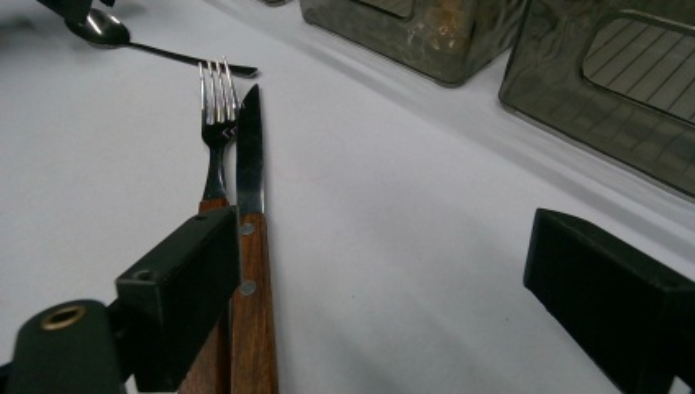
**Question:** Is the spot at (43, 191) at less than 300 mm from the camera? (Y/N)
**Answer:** Y

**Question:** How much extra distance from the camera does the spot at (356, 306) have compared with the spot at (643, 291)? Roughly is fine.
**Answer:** roughly 74 mm

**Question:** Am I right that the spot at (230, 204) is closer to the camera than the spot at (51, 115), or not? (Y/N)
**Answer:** Y

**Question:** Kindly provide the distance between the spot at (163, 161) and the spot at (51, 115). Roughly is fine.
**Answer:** roughly 107 mm

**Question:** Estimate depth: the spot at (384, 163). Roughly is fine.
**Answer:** roughly 180 mm

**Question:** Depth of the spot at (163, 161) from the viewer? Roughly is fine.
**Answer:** roughly 196 mm

